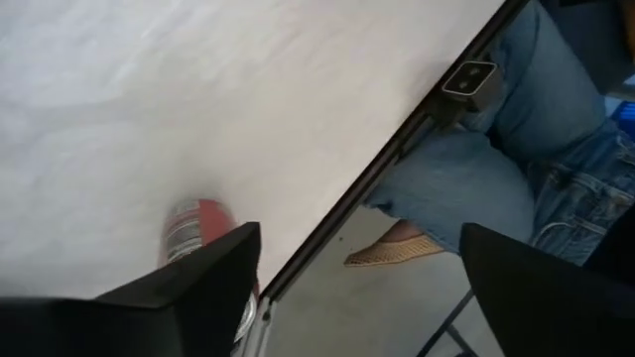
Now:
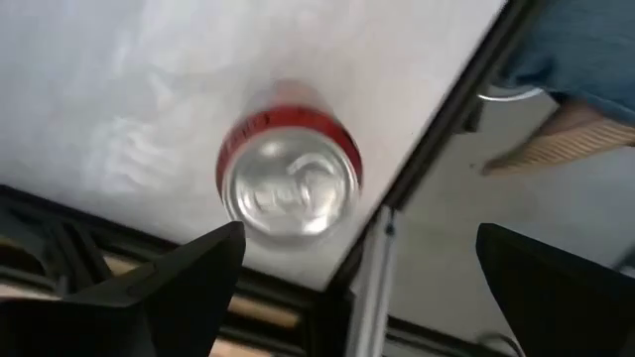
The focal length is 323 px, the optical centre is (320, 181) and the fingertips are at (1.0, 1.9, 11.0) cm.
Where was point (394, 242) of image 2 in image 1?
[269, 327]
